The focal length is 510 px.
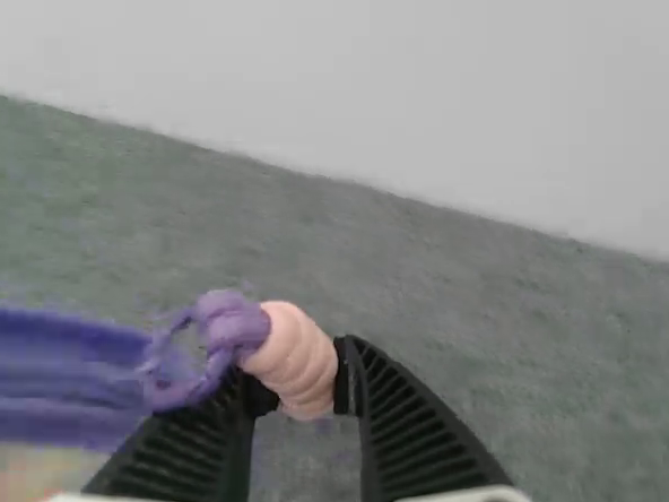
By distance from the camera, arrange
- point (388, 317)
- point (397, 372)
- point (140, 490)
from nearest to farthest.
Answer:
point (140, 490), point (397, 372), point (388, 317)

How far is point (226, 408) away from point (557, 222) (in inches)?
16.82

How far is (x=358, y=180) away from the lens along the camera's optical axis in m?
0.433

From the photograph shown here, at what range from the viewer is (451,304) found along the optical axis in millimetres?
377

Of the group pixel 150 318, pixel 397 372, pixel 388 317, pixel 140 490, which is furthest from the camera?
pixel 388 317

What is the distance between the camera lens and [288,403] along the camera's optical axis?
0.109 m

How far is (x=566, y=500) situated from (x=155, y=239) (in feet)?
0.997

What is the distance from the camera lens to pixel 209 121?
39.8 centimetres

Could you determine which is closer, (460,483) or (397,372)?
(460,483)

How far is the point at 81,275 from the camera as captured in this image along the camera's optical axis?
31.0 centimetres

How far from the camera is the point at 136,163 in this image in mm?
380

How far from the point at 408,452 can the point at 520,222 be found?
410mm

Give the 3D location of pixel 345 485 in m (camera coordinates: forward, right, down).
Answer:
(0.272, 0.006, 0.125)

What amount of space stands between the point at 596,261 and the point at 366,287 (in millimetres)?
235

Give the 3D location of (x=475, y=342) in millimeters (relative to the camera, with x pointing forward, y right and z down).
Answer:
(361, 100, 65)

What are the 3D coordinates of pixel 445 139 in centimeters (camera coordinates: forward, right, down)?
(40.3, 8.8, -8.8)

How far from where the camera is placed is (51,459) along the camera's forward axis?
0.798ft

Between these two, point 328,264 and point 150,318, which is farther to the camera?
point 328,264

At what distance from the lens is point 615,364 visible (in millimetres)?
384

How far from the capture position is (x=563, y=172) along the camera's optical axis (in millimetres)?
422

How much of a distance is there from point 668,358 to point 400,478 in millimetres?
418

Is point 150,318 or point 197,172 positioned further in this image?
point 197,172

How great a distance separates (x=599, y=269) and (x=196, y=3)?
39.0 cm
